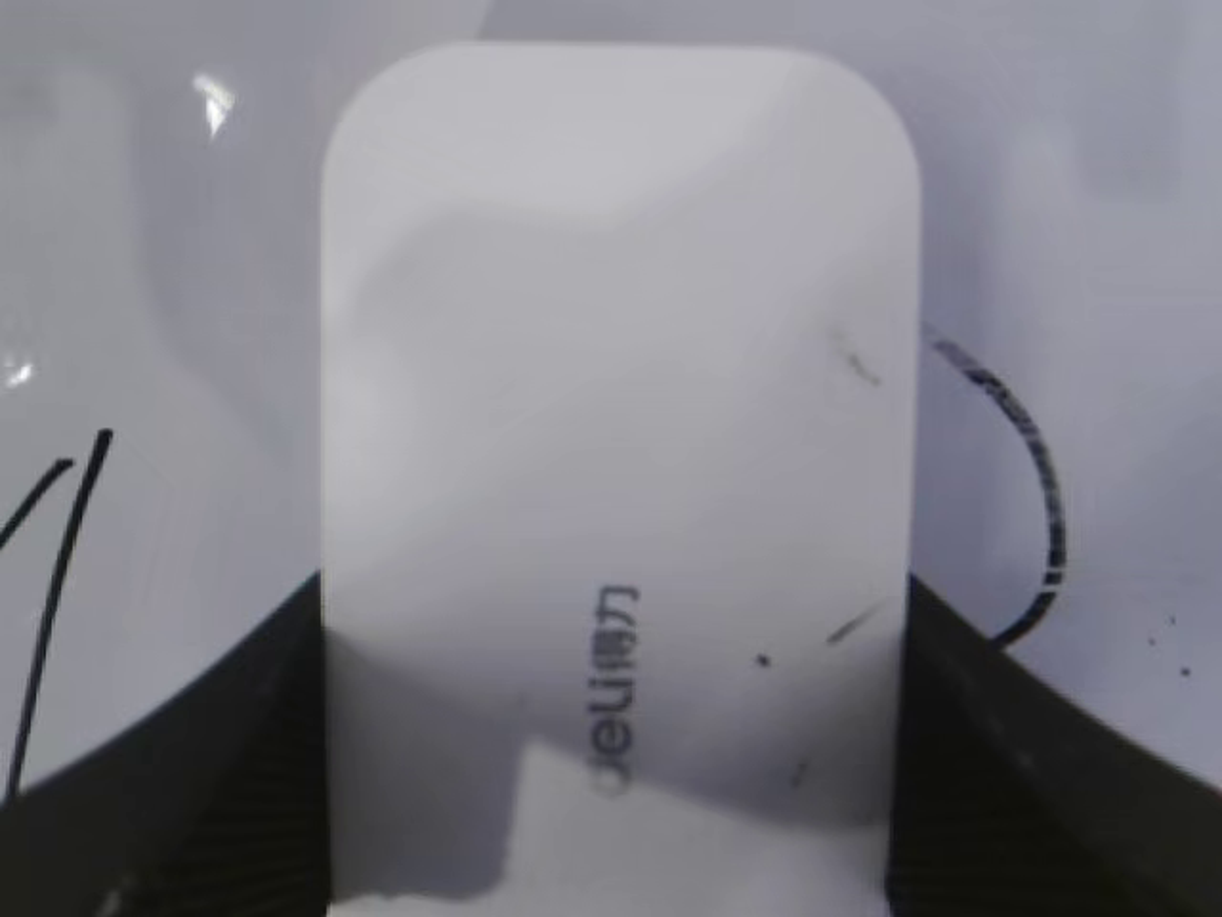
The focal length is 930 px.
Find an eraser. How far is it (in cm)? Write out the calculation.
Position in the image: (615, 478)
Opposite edges: (321, 479), (911, 479)
Size in pixels = 911 - 321 = 590 px
Real size: about 6.1 cm
Distance from the camera = focal length * real size / size in pixels = 930 * 6.1 / 590 = 9.6 cm
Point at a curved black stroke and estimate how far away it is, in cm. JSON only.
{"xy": [1054, 507], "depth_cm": 14.1}
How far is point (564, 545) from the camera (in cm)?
9.6
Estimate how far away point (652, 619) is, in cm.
9.7
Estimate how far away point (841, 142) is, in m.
0.095
